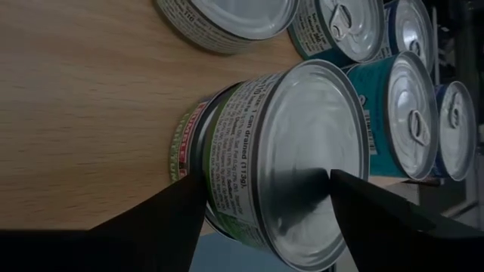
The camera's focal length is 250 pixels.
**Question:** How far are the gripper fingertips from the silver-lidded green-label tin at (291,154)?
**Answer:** 2.1 cm

